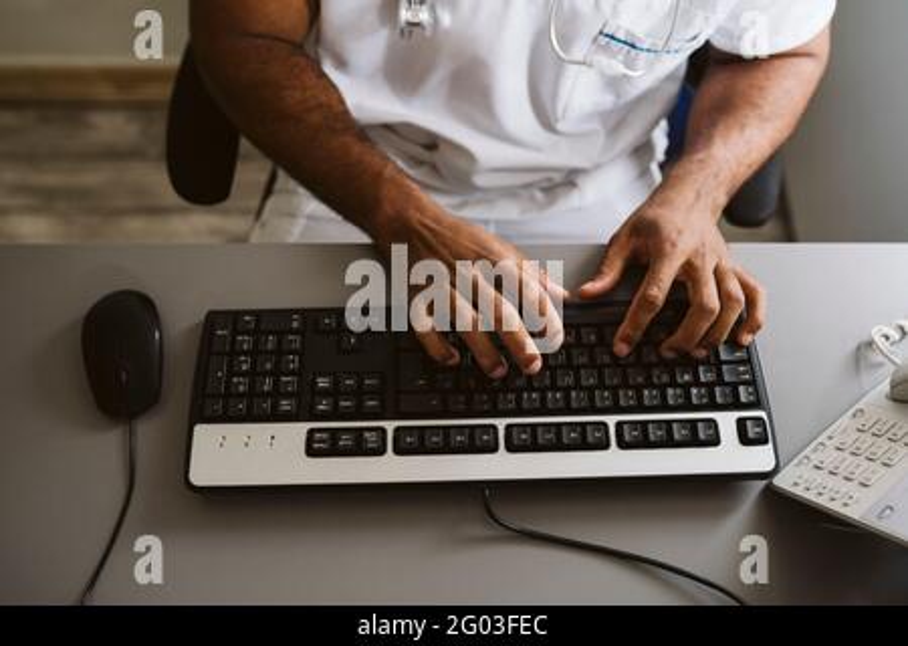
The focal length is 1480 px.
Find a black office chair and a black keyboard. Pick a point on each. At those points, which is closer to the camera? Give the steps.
Black office chair: at (222, 144), depth: about 153.2 cm
Black keyboard: at (465, 412), depth: about 114.0 cm
Compare the depths: 114.0 < 153.2
Closer: black keyboard
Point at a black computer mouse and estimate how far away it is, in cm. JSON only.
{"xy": [124, 354], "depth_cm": 117.1}
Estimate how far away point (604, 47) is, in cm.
139.3
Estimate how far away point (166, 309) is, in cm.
123.2
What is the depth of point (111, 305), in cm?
119.6
